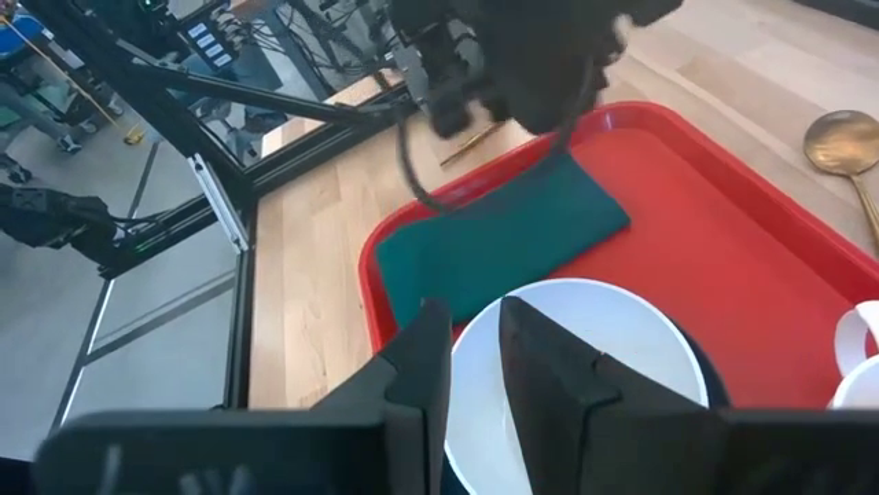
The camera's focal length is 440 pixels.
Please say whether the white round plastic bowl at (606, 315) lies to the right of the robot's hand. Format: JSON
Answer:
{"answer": true}
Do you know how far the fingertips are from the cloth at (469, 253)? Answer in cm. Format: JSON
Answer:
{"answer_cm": 33.7}
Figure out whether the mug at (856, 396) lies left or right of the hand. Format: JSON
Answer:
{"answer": "right"}
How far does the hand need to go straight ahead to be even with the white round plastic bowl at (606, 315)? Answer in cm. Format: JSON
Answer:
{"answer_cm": 15.8}
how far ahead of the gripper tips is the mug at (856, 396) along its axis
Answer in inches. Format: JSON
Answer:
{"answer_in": 2.5}
